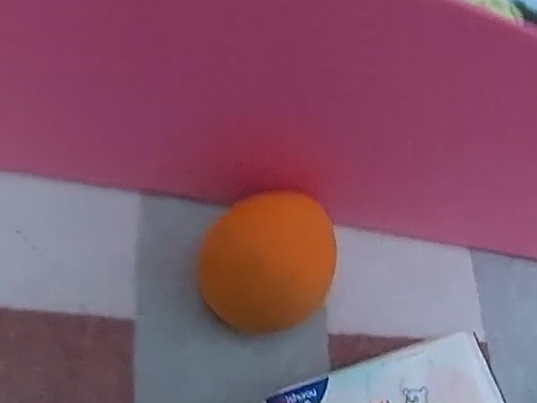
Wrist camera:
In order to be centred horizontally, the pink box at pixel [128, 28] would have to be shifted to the right.
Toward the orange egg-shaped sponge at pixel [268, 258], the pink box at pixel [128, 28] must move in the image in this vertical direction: down.
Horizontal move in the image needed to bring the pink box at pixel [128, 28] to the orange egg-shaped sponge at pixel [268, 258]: right.
